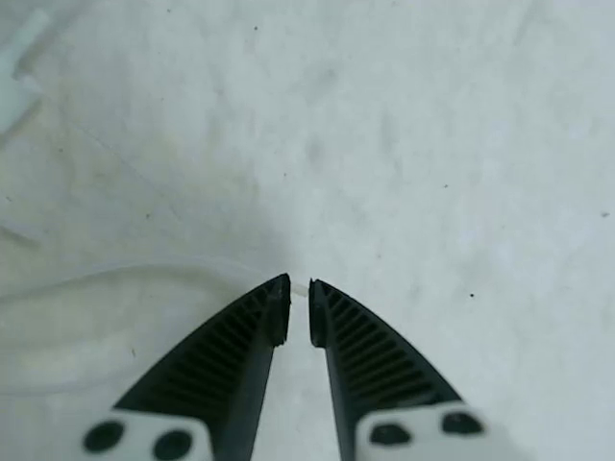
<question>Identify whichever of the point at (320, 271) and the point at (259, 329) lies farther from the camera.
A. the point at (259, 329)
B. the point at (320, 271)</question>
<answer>B. the point at (320, 271)</answer>
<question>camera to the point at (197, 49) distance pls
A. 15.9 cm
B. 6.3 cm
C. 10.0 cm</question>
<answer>A. 15.9 cm</answer>
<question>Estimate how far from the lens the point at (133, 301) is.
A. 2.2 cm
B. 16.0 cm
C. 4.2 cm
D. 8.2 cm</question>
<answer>B. 16.0 cm</answer>
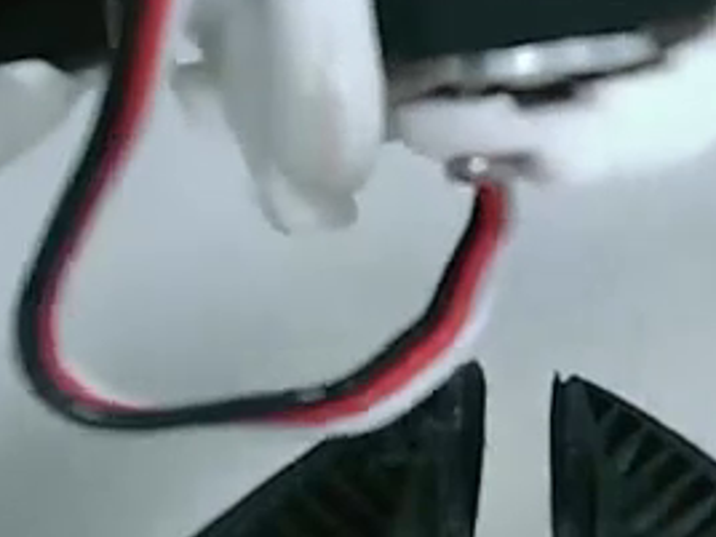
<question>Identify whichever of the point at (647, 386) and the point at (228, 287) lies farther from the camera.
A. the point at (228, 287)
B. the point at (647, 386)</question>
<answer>A. the point at (228, 287)</answer>
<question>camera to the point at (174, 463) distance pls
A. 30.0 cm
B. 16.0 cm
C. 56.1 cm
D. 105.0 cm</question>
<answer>A. 30.0 cm</answer>
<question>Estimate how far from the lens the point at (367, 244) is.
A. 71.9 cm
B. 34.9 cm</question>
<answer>B. 34.9 cm</answer>
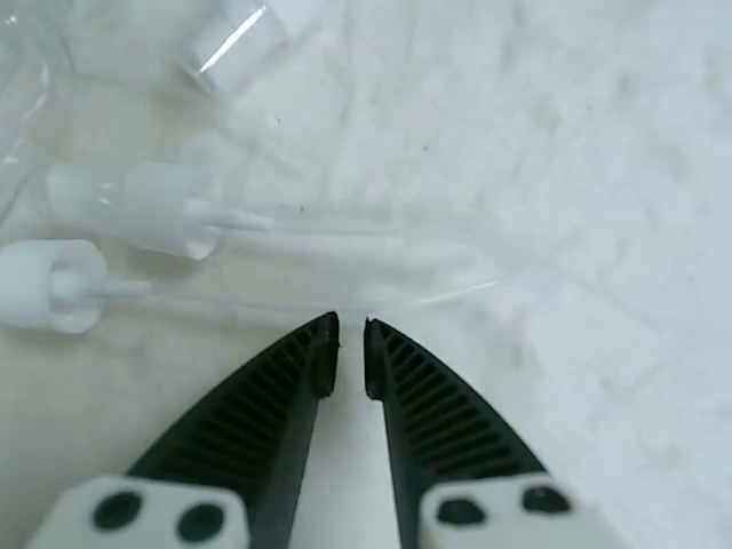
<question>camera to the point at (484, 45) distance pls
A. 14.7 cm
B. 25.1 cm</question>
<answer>A. 14.7 cm</answer>
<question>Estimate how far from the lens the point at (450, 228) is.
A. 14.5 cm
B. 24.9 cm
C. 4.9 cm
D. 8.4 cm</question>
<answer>A. 14.5 cm</answer>
